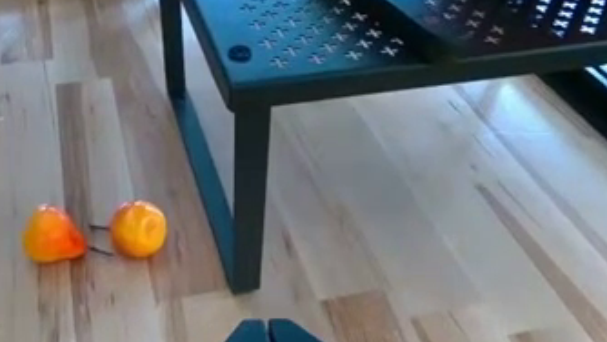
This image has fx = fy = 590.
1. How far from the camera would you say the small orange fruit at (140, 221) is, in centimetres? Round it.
33 cm
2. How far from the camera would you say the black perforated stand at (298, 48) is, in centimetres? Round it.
25 cm
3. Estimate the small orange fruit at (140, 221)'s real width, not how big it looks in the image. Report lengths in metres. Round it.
0.03 m
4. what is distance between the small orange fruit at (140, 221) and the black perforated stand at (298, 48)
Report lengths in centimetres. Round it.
13 cm
